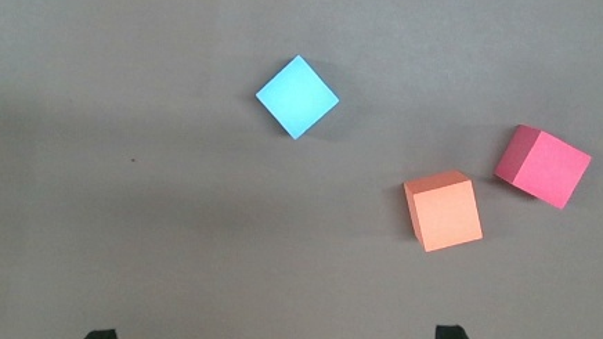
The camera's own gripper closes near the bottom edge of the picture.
How far forward until the jaws are level with the blue cube?
Approx. 37.4 cm

Does the direction the gripper faces take it within 4 cm of the blue cube? (yes/no)
No

